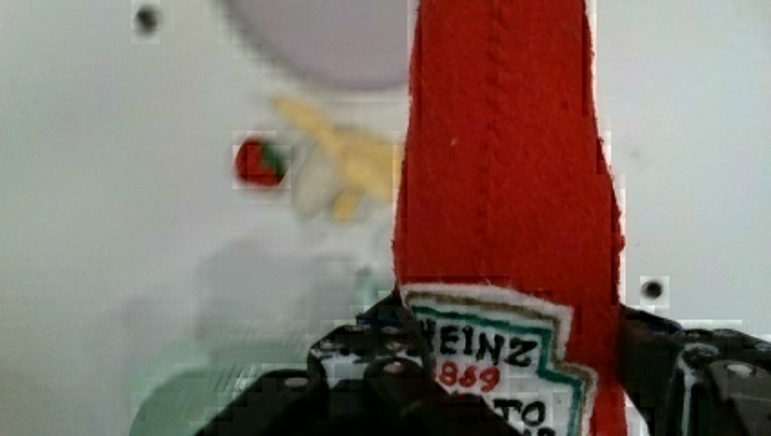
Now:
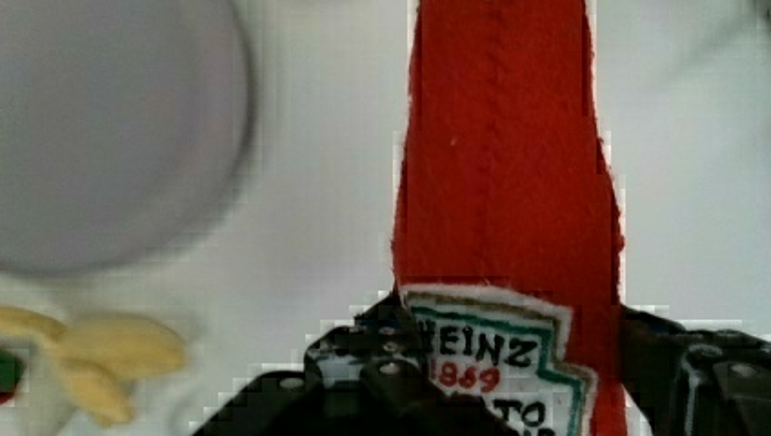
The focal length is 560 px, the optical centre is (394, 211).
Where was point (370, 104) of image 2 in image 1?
[177, 241]
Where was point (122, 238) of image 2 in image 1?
out of view
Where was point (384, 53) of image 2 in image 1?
[194, 205]
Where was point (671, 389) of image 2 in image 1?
on the gripper
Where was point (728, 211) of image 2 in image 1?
hidden
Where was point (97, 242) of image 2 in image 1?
out of view
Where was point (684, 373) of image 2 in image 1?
on the gripper
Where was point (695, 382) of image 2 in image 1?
on the gripper
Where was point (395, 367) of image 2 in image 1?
on the gripper
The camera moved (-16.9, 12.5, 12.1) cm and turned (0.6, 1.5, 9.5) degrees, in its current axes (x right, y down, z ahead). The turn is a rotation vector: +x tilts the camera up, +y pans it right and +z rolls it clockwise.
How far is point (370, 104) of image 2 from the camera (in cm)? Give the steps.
Same point in image 1: (177, 241)
Lens distortion: small
Without the rotation = (177, 241) rotated by (-0.6, -1.5, -9.5) degrees = (168, 284)
Parallax in x = 168 − 370 = -202 px
Pixels from centre = 168 − 394 = -226 px
Depth = (focal length × move right − pixels from centre × move ahead) ÷ parallax = (560 × (-16.9) − (-226) × 12.1) ÷ (-202) = (-9464 − (-2734.6)) ÷ (-202) = -6729.4 ÷ (-202) = 33.3 cm
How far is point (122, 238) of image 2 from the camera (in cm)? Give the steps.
Same point in image 1: out of view, so can't triangulate
Estimated depth ≈ 33.1 cm
